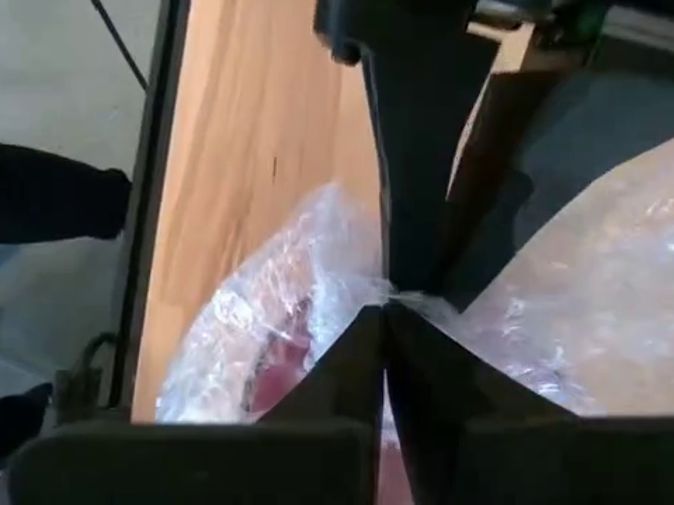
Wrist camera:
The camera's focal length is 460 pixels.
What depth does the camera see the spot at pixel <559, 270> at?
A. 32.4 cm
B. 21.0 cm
B

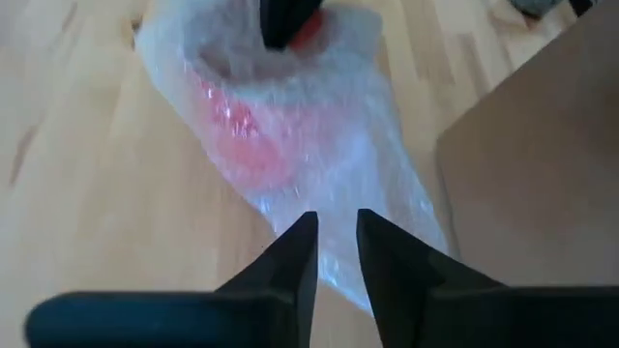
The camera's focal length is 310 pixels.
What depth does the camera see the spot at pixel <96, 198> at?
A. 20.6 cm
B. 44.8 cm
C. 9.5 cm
A

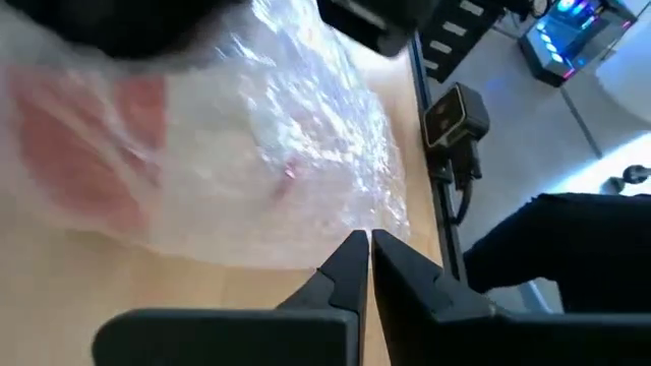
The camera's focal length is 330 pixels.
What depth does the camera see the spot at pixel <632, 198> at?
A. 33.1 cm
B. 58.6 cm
B

